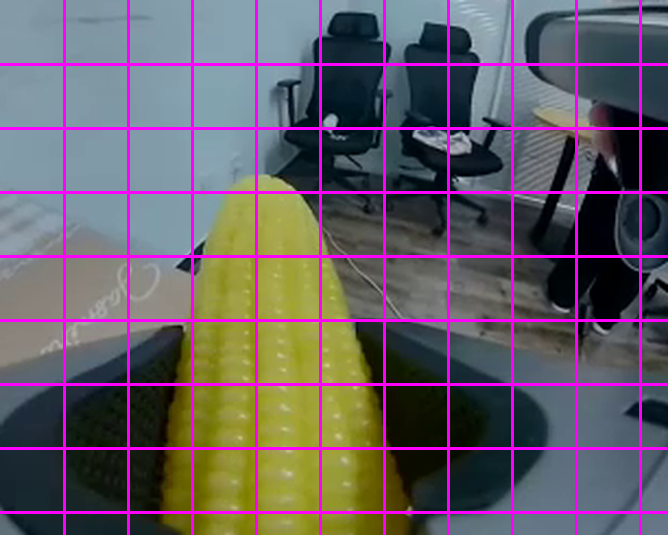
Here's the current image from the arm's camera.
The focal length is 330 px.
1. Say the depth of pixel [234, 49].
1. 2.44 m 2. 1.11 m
2
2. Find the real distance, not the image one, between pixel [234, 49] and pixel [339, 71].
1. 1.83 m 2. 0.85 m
2
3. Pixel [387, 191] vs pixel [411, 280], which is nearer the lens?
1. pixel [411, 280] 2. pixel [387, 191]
1
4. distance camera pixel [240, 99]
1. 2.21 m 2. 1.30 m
2
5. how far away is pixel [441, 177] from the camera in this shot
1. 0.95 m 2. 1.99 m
2
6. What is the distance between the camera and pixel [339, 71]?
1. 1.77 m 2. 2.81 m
1
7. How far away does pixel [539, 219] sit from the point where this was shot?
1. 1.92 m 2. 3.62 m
1
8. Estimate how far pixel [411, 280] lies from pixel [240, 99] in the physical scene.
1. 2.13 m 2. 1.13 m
2
